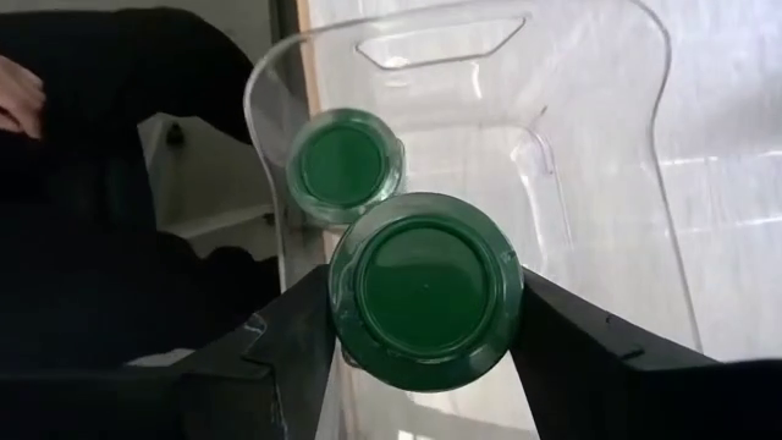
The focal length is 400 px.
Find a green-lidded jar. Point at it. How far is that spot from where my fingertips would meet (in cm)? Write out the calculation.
Where the fingertips would meet: at (426, 287), depth: about 10.9 cm
Green-lidded jar: at (424, 275), depth: about 8.5 cm
Forward = object depth - fingertip depth = 8.5 - 10.9 = -2.4 cm
Right of the fingertips: about -0.3 cm
Down from the fingertips: about -0.7 cm
Total distance = sqrt(forward^2 + right^2 + down^2) = sqrt((-2.4)^2 + (-0.3)^2 + (-0.7)^2) = 2.5 cm
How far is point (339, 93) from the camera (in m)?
0.270
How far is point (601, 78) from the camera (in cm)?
26.4
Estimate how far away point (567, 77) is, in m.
0.264
